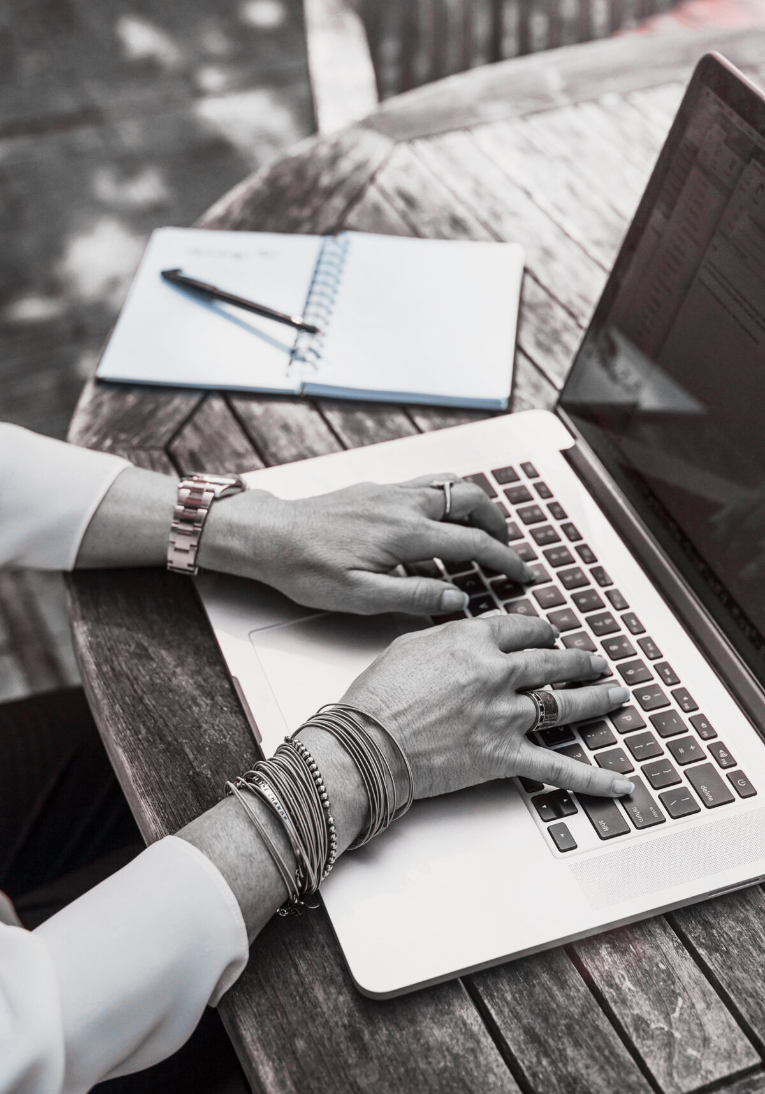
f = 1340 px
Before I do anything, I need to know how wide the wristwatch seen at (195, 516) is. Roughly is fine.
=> about 2 centimetres
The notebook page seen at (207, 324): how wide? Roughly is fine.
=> about 13 centimetres
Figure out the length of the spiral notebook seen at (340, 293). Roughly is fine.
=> about 28 centimetres
